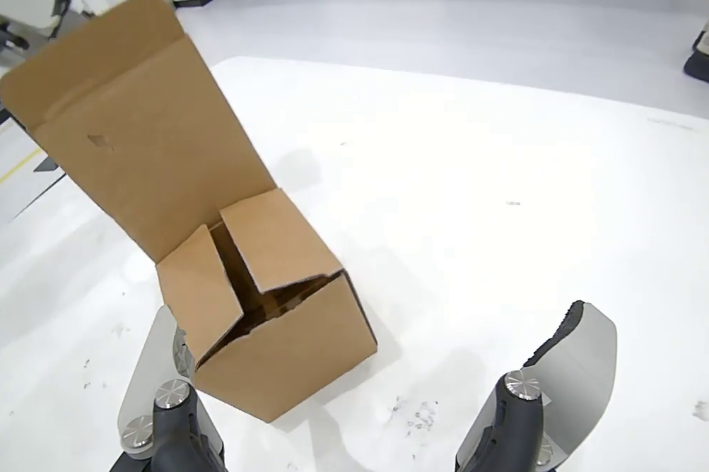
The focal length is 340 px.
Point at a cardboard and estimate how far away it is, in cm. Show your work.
Location: (123, 102)
Edges: (71, 33), (313, 393)
Apparent size = √((313 - 71)² + (393 - 33)²) = 434 px
True size ≈ 19.9 cm
Distance = focal length · true size / apparent size = 340 · 19.9 / 434 = 15.6 cm
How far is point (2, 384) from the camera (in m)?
0.280
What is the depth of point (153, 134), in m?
0.159
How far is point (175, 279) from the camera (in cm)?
17.5
